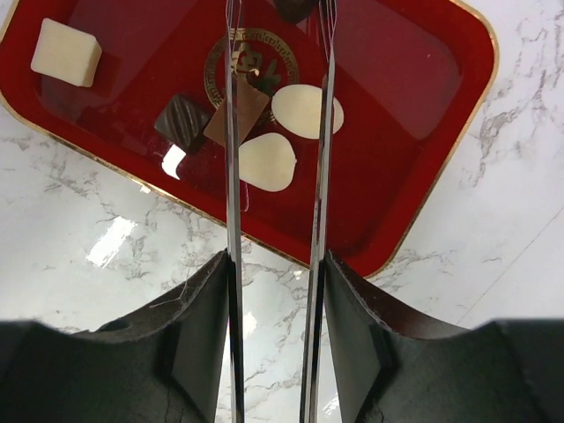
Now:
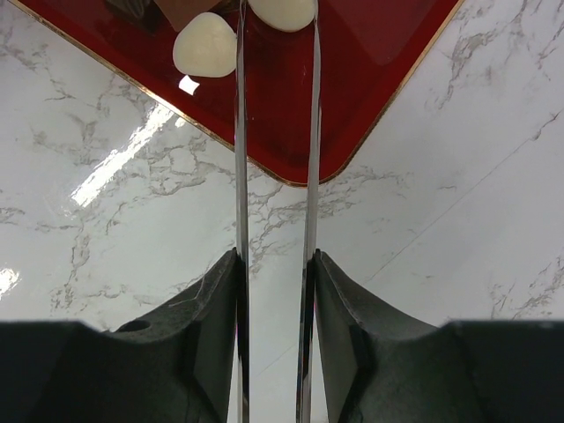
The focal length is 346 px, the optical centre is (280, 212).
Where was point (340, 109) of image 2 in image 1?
[378, 199]
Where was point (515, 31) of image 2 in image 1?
[537, 106]
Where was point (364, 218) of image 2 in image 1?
[412, 299]
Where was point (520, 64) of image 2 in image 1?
[547, 135]
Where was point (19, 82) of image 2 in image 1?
[73, 209]
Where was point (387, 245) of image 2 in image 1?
hidden
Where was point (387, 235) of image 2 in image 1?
[437, 313]
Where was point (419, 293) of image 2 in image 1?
hidden
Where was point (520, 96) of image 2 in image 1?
[552, 164]
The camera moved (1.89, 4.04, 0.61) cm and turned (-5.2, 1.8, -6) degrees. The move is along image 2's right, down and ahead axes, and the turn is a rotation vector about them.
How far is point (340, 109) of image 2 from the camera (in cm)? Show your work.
Same point in image 1: (378, 199)
Lens distortion: small
Corrected for the turn = (378, 199) rotated by (5.2, -1.8, 6) degrees = (369, 177)
Disparity in y = 177 - 109 = 68 px
Pixels from centre = 177 - 212 = -35 px
Depth = (focal length × move down - pixels from centre × move ahead) / disparity = (346 × 4.04 - (-35) × 0.61) / 68 = (1397.84 - (-21.35)) / 68 = 1419.19 / 68 = 20.9 cm
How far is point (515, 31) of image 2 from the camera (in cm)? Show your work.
Same point in image 1: (537, 106)
Lens distortion: small
Corrected for the turn = (537, 106) rotated by (5.2, -1.8, 6) degrees = (539, 101)
Disparity in y = 101 - 31 = 70 px
Pixels from centre = 101 - 212 = -111 px
Depth = (focal length × move down - pixels from centre × move ahead) / disparity = (346 × 4.04 - (-111) × 0.61) / 70 = (1397.84 - (-67.71)) / 70 = 1465.55 / 70 = 20.9 cm
